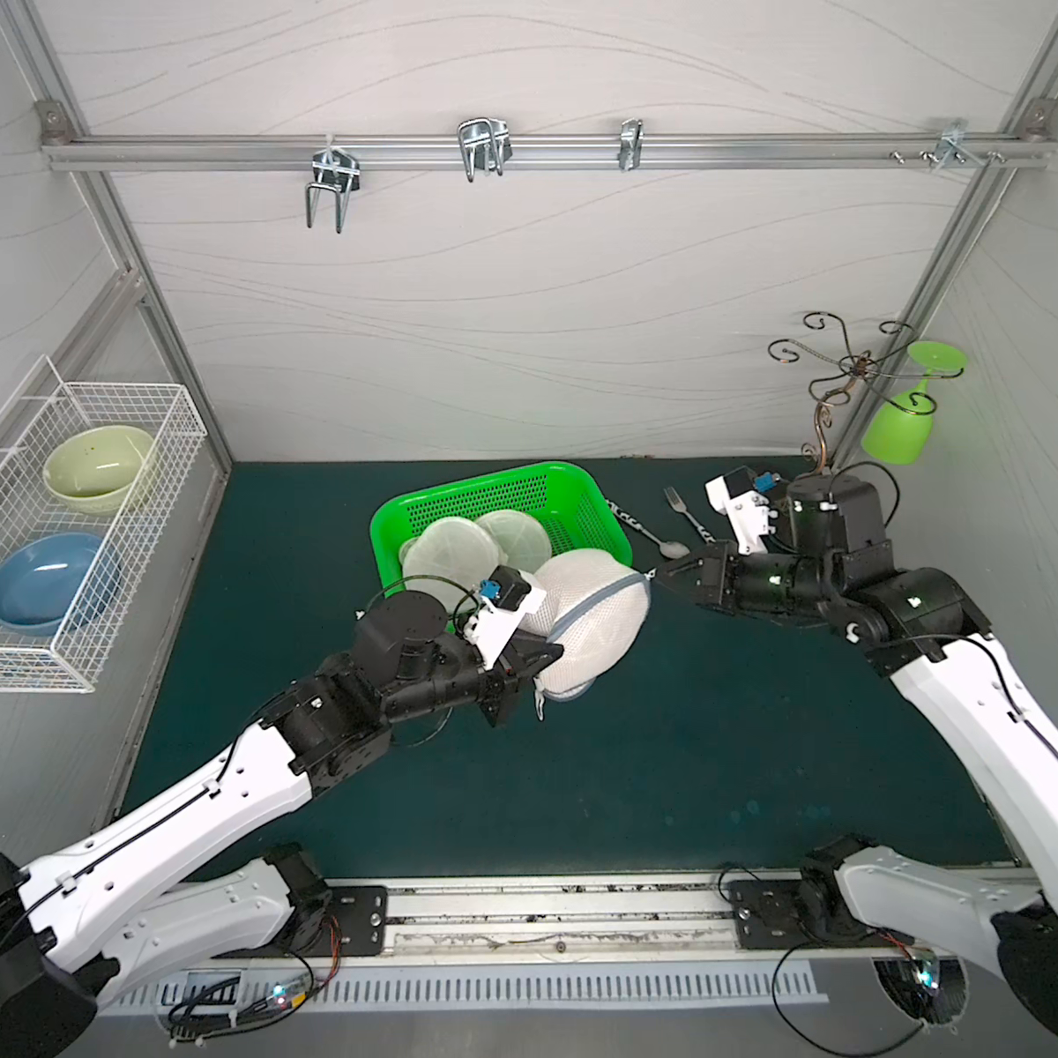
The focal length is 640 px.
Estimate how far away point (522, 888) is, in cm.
78.0
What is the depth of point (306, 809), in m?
0.52
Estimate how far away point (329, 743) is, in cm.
50.5
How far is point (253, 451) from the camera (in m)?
1.23
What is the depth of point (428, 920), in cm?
76.4
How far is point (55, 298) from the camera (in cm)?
81.6
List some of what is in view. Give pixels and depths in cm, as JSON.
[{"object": "blue ceramic bowl", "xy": [31, 588], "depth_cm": 65.8}, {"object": "aluminium base rail", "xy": [324, 922], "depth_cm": 74.3}, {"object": "green plastic wine glass", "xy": [900, 430], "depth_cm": 97.2}]
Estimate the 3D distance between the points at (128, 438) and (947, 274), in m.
1.14
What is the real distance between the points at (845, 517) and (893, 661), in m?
0.12
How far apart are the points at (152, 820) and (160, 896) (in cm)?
5.4
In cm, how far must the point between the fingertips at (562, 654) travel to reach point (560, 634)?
3.0
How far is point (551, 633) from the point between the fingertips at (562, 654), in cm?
3.2
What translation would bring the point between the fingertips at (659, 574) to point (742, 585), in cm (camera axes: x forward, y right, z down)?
-9.6, 5.6, 0.3
